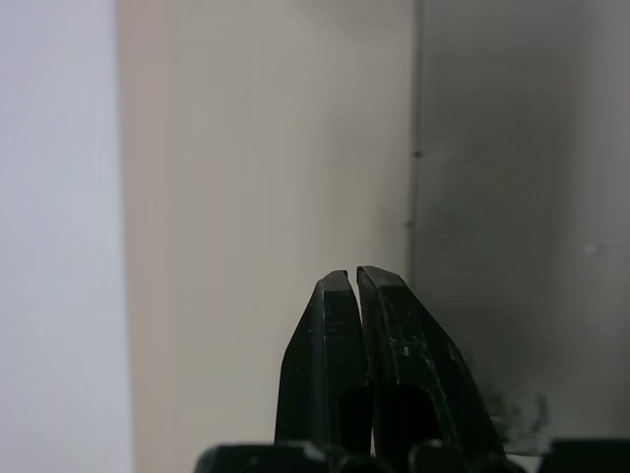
the spot at column 308, row 383 camera depth: 6 cm
more distant: the spot at column 372, row 279 or the spot at column 460, row 369: the spot at column 372, row 279
the spot at column 322, row 290–the spot at column 374, row 308 distance: 1 cm
the spot at column 336, row 326 distance from lens: 7 cm
line length the spot at column 336, row 326 to the spot at column 460, row 369: 2 cm
the spot at column 374, row 308 camera depth: 8 cm
camera range to the spot at column 322, row 290: 8 cm
depth of the spot at column 333, row 300: 8 cm
